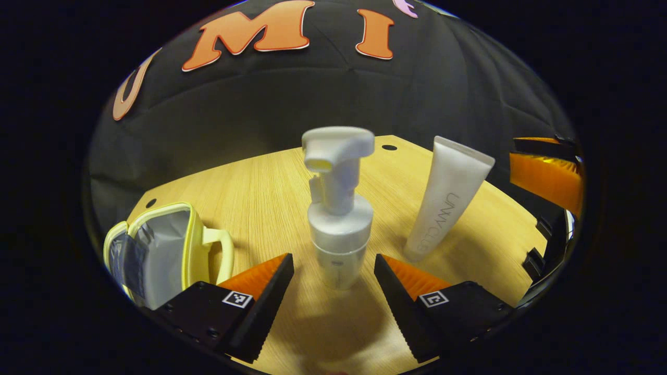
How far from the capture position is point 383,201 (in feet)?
0.986

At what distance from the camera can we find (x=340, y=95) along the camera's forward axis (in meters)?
0.469

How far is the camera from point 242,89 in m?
0.350

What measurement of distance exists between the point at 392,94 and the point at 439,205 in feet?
2.004

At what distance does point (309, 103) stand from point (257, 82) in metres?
0.188

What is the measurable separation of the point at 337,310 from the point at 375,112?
674mm

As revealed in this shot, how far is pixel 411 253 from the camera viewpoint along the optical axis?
18.8cm

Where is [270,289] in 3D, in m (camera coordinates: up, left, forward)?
(-0.072, 0.039, 0.082)

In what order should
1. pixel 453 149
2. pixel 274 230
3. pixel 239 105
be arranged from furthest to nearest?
pixel 239 105, pixel 274 230, pixel 453 149

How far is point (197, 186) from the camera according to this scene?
38.7 centimetres

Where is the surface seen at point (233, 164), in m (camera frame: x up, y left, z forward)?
(0.099, 0.339, 0.496)

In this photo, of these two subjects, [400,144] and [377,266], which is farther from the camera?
[400,144]

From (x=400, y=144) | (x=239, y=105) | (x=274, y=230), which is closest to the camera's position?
(x=274, y=230)

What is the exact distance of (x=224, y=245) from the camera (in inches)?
5.93

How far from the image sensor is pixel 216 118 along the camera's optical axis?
1.215 feet

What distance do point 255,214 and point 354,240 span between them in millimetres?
244

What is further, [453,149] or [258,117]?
[258,117]

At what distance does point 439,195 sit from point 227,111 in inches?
21.73

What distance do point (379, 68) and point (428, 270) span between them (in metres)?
0.671

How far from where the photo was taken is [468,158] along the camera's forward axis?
0.321ft

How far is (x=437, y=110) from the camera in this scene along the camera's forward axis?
0.464m

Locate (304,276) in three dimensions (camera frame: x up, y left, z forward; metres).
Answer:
(-0.125, 0.036, 0.183)

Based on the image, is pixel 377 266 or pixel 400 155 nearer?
pixel 377 266
